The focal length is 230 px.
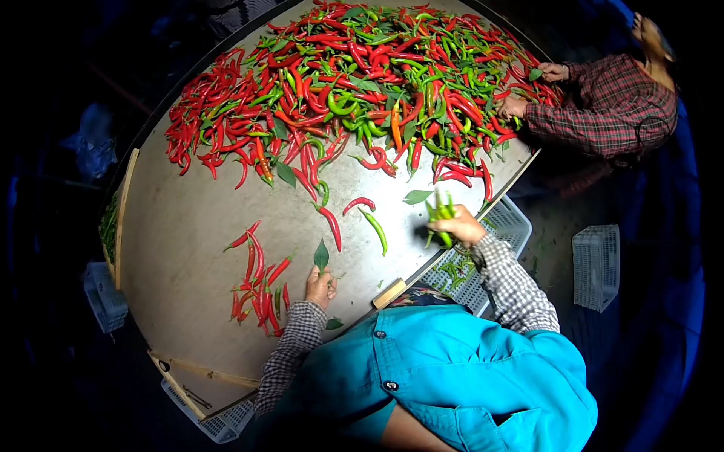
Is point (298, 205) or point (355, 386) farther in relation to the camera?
point (298, 205)

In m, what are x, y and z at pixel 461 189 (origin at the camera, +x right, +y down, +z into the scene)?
(0.264, -0.108, 0.587)

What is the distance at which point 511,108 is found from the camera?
486 mm

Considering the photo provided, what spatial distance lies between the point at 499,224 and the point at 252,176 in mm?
1311

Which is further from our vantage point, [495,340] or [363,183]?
[363,183]

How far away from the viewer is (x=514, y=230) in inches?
44.10

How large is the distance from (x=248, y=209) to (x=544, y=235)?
1.811m

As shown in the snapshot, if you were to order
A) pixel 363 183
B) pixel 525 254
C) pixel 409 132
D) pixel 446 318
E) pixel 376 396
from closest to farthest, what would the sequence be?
pixel 376 396 < pixel 446 318 < pixel 409 132 < pixel 363 183 < pixel 525 254

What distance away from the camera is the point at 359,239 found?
1.951 feet

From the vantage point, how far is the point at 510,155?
1.869 ft

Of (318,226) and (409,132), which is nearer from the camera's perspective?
(409,132)

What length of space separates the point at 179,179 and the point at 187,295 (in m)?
0.407

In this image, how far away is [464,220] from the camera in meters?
0.412

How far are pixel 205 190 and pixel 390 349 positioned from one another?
0.713 meters

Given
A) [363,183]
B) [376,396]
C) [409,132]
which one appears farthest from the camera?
[363,183]

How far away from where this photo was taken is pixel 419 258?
587mm

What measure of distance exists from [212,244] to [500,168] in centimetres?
89.7

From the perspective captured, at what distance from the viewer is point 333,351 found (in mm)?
262

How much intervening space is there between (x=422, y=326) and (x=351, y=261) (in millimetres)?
348

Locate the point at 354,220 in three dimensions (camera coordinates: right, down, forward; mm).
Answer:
(-24, -22, 598)

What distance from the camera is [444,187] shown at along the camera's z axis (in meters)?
0.585

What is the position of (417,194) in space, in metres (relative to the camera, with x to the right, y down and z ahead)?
(0.140, -0.089, 0.592)

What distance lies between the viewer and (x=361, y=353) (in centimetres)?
24.6
